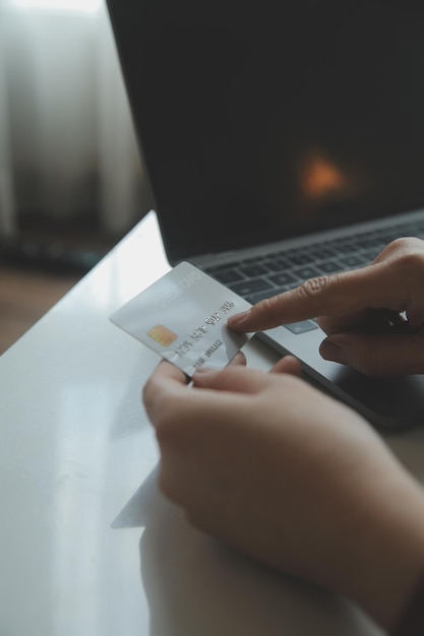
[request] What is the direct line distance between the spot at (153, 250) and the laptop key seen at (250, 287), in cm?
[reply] 12.3
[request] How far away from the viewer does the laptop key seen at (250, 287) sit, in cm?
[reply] 63.9
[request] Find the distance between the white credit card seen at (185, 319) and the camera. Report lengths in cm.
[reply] 52.1
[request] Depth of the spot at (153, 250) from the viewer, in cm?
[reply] 73.8
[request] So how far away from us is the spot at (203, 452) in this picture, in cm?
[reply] 44.2
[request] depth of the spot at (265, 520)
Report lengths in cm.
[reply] 43.6
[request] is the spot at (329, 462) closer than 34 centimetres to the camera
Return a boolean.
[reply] false
